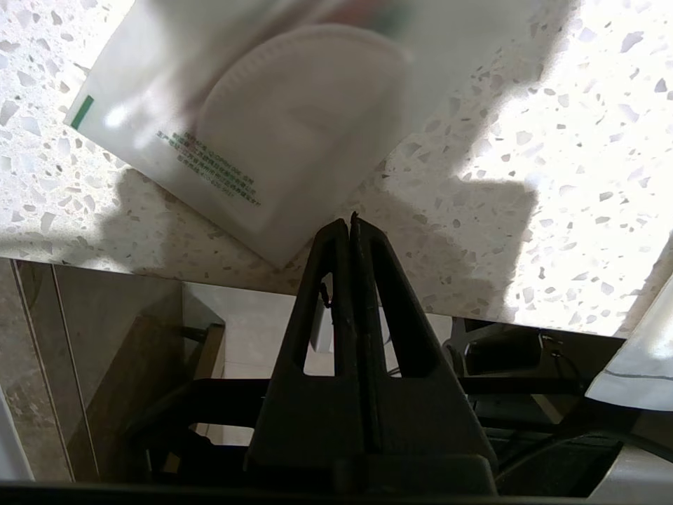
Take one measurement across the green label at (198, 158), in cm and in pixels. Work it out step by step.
True size ≈ 2.9 cm
Edge pixels: (166, 134), (259, 202)
Size in the image = √((259 − 166)² + (202 − 134)²) = 115 px
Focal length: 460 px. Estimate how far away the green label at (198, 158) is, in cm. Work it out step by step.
Depth = focal length × true size ÷ size in the image = 460 × 2.9 ÷ 115 = 11.6 cm
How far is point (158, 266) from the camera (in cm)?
14.1
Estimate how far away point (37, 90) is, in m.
0.112
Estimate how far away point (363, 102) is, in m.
0.109
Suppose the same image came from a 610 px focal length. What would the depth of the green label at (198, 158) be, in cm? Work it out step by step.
Depth = focal length × true size ÷ size in the image = 610 × 2.9 ÷ 115 = 15.4 cm
